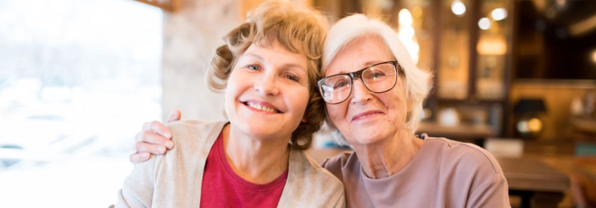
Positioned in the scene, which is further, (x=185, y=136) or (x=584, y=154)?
(x=584, y=154)

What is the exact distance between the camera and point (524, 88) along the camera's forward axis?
6.01 metres

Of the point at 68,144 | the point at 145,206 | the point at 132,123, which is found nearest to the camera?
the point at 145,206

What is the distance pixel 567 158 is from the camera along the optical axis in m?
5.72

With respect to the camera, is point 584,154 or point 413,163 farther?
point 584,154

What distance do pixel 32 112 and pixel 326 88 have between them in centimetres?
124

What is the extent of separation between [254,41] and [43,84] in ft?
3.50

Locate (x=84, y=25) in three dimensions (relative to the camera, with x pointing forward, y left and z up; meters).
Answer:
(2.11, 1.02, 0.37)

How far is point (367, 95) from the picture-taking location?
132 centimetres

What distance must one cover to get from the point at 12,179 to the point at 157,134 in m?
0.74

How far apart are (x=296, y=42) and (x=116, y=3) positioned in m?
1.39

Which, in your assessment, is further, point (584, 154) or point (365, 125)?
point (584, 154)

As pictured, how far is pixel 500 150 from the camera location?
5727 millimetres

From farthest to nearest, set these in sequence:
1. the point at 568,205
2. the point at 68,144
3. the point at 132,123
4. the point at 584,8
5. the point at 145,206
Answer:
the point at 584,8 → the point at 568,205 → the point at 132,123 → the point at 68,144 → the point at 145,206

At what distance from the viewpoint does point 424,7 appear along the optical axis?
5906 mm

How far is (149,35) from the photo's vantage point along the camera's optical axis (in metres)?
2.87

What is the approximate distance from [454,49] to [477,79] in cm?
50

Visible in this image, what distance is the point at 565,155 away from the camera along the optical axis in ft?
19.1

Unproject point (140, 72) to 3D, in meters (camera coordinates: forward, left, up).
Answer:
(2.79, 0.99, 0.20)

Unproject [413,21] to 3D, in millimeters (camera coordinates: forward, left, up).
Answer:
(5934, -1559, 1118)

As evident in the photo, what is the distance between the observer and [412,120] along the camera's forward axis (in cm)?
151

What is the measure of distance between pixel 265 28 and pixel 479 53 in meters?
5.12

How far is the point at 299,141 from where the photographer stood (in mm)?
1576
